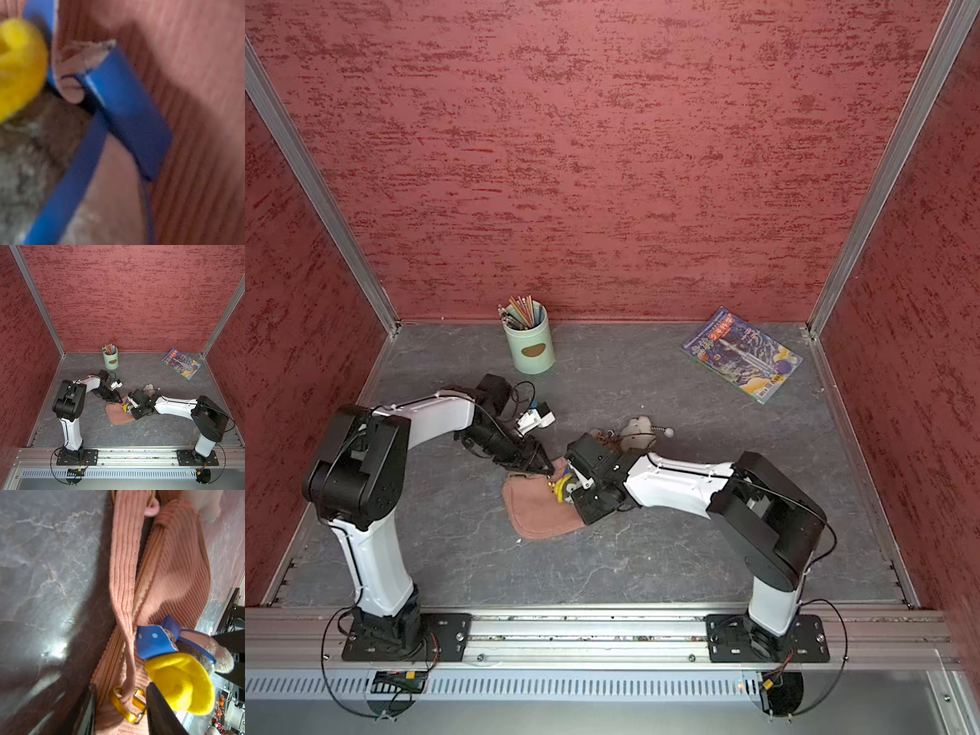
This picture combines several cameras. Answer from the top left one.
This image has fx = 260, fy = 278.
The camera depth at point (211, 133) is 77 mm.
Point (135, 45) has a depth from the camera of 72 mm.
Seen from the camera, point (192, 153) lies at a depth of 80 mm.
